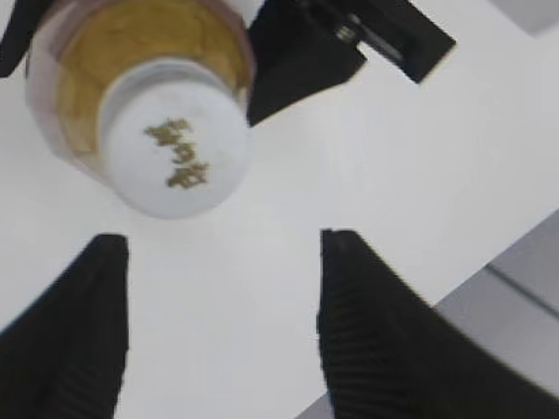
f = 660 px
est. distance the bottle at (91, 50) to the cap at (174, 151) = 53 millimeters
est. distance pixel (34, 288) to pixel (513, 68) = 373 millimeters
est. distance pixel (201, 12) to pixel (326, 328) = 110 millimeters
